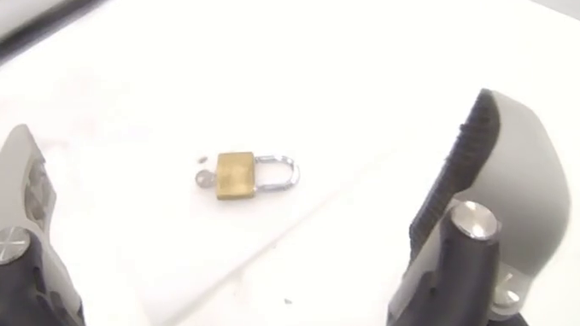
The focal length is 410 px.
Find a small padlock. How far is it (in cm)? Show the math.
Location: (233, 177)
Edges: (195, 178), (298, 171)
Span in pixels = √((298 − 195)² + (178 − 171)²) = 103 px
Actual span ≈ 9.7 cm
Depth = focal length × actual span ÷ span in pixels = 410 × 9.7 ÷ 103 = 38.6 cm
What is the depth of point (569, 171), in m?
0.346
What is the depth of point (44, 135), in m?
0.456
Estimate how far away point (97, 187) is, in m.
0.404
